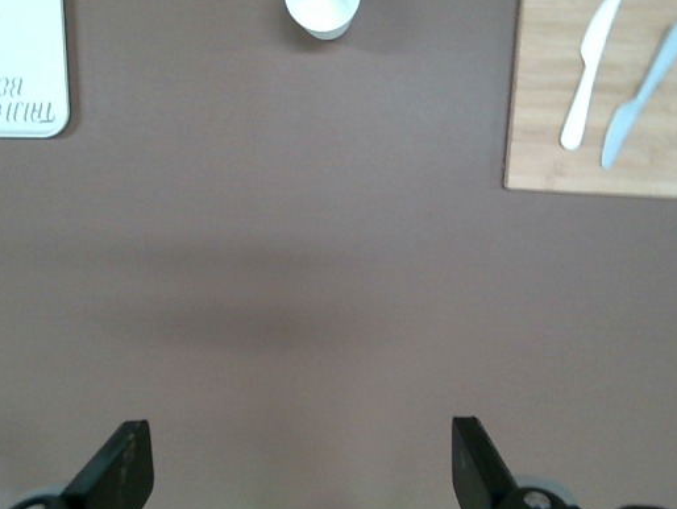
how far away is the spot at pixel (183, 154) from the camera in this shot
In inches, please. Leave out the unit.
24.4
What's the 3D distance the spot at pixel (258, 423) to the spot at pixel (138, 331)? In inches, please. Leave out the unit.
7.8
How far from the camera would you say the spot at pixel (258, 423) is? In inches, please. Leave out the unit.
26.7
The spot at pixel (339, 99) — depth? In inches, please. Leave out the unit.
23.6
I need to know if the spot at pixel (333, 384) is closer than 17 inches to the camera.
No
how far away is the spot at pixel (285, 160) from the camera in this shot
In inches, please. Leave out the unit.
24.2
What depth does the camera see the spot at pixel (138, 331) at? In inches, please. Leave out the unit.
26.0
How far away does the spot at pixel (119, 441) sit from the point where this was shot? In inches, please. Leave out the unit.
5.3
